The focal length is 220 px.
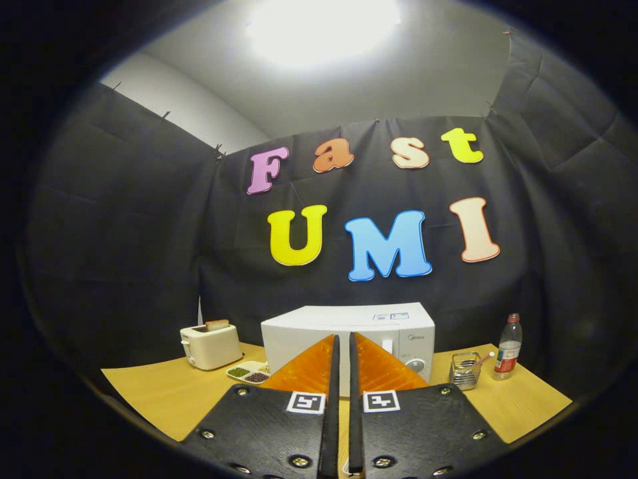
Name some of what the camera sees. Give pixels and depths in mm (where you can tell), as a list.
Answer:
- tabletop (169, 392)
- white microwave (343, 330): 372 mm
- cream toaster (210, 344): 532 mm
- upright plastic bottle (508, 348): 269 mm
- clear square holder (464, 370)
- small divided dish (250, 372): 503 mm

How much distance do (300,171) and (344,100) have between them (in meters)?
1.561

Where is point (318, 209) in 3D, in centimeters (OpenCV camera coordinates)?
(-0.3, -14.7, 93.7)

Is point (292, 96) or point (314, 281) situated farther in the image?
point (292, 96)

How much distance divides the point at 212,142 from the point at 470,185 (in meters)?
2.064

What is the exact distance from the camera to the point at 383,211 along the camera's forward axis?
829mm

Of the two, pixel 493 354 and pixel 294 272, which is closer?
pixel 493 354

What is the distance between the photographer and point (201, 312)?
3.132ft

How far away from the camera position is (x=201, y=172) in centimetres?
110.3

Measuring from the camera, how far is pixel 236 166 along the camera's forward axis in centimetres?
117.4

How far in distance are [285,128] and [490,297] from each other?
2.736 m

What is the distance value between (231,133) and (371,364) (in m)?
2.490

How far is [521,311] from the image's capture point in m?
0.442

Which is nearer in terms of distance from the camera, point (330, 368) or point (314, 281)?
point (330, 368)

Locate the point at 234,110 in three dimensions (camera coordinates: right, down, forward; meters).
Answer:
(-1.039, -1.697, 1.957)

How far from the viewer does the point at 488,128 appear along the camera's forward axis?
2.373 feet

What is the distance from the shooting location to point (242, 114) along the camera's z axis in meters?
2.086

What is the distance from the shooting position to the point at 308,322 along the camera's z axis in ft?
1.454
